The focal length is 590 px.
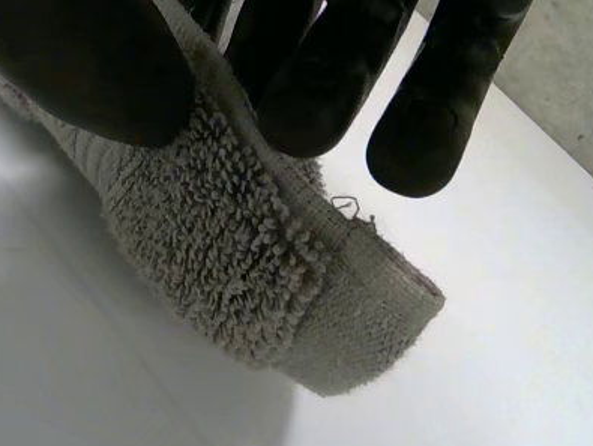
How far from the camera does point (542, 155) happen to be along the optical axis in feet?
1.769

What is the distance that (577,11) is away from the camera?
21.84 inches

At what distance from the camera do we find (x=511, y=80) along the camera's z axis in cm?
59.6

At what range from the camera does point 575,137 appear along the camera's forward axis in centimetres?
58.6

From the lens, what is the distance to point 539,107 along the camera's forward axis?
591mm

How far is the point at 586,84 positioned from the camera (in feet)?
1.868

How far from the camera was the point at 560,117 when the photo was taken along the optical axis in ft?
1.925

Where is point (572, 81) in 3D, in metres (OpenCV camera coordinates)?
(0.254, -0.131, 0.574)

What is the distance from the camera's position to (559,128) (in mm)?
589

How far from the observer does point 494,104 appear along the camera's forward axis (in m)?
0.557
